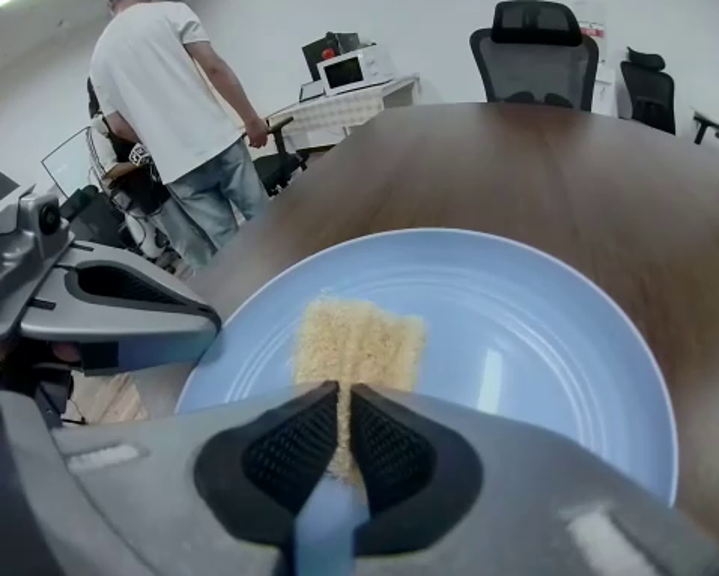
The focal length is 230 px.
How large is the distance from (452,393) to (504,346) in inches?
1.59

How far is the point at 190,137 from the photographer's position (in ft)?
1.90

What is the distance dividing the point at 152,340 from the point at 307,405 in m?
0.09

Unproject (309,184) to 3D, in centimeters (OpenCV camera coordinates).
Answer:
(-7.9, -16.6, 33.7)

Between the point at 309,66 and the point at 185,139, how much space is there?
206.0 cm

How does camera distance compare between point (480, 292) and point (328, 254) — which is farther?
point (328, 254)

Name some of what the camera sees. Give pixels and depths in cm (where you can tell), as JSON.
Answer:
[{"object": "blue plate", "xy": [561, 345]}, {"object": "table", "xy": [576, 179]}, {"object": "sponge", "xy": [358, 345], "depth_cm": 12.3}]

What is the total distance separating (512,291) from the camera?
13.0 centimetres

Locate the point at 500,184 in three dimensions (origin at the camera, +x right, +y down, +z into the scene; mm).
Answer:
(164, -116, 227)

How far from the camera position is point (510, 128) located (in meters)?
0.32

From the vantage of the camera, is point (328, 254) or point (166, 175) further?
point (166, 175)

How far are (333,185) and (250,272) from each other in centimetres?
17.6

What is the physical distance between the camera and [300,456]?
7.9 centimetres

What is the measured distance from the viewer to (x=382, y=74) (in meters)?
1.27

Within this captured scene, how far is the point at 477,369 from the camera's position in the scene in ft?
0.40

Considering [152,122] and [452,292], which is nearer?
[452,292]

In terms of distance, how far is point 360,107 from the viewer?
1.36 metres

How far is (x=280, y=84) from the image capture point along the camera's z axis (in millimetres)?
2305
